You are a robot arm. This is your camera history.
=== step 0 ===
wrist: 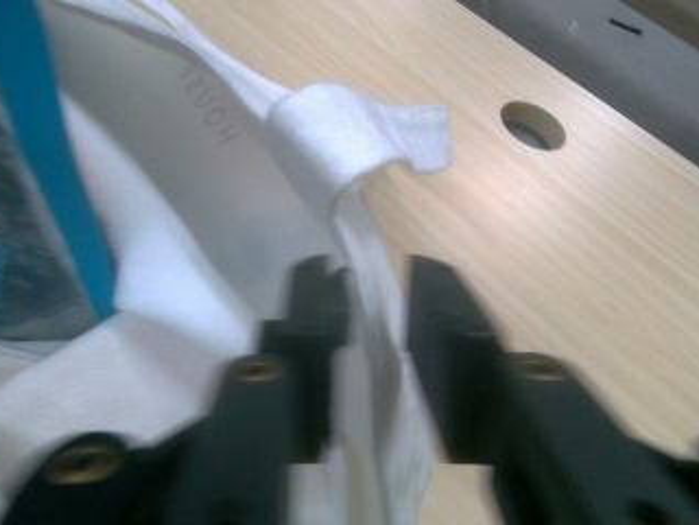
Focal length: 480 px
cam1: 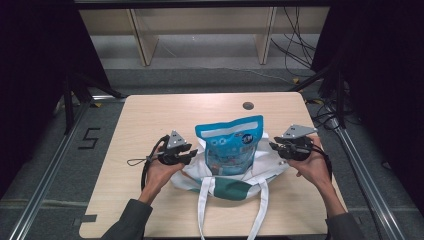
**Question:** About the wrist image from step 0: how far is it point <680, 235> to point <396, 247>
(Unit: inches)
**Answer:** 8.2 inches.

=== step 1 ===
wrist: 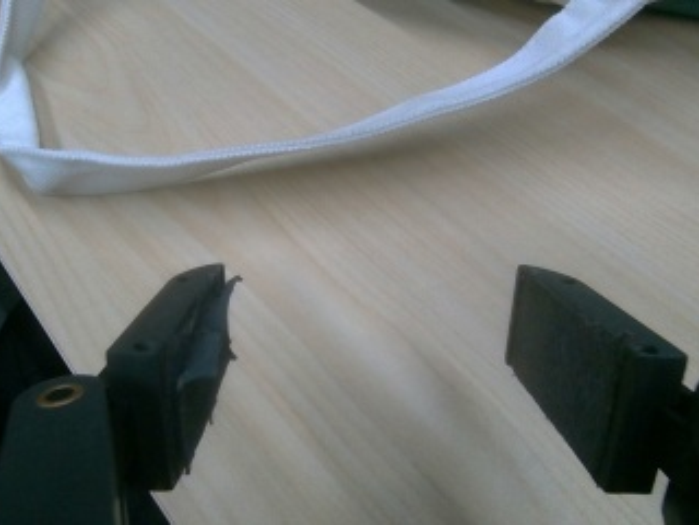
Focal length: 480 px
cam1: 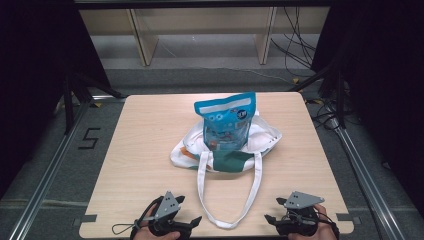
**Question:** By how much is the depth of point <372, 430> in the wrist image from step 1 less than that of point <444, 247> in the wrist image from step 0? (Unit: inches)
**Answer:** 5.7 inches.

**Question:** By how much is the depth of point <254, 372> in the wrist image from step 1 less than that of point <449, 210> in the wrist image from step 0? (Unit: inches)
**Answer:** 6.1 inches.

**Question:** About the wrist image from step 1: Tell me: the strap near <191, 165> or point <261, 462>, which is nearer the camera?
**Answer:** Point <261, 462>.

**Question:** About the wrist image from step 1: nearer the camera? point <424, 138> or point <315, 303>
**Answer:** Point <315, 303>.

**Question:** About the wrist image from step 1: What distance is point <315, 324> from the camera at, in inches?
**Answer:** 5.5 inches.

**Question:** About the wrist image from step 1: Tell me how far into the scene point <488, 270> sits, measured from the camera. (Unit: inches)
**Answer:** 5.9 inches.

